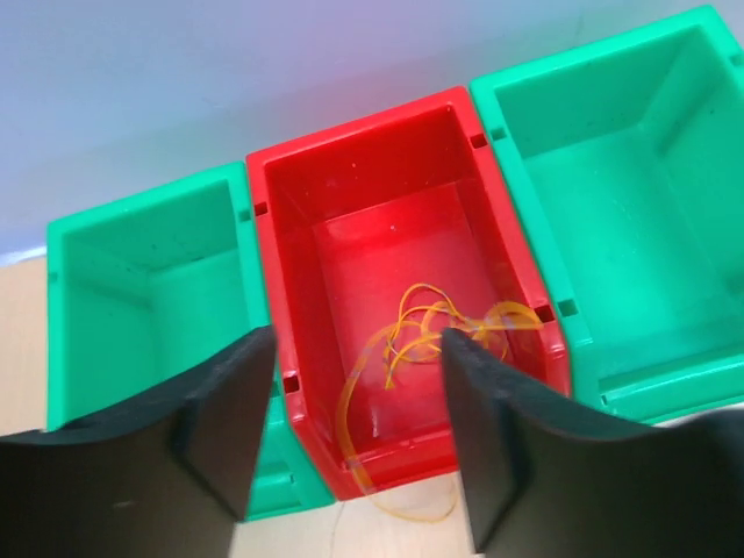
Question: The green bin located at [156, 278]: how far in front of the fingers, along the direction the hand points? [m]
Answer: 0.120m

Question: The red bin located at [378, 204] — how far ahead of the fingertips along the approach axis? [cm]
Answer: 14.6cm

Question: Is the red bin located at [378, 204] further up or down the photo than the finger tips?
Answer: up

